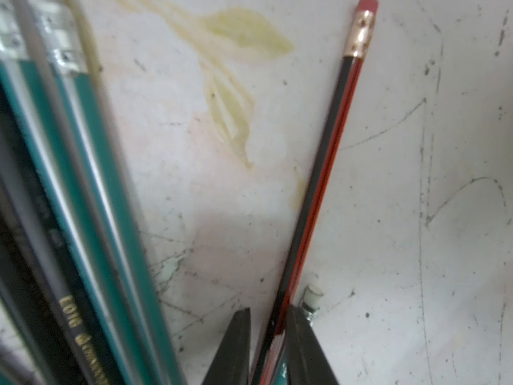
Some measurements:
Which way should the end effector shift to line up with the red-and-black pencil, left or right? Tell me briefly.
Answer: Right, judging by the image.
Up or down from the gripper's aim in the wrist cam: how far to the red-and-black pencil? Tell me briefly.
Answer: 94 millimeters up.
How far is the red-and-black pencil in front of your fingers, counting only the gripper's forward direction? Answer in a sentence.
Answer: The red-and-black pencil is 43 millimeters ahead.
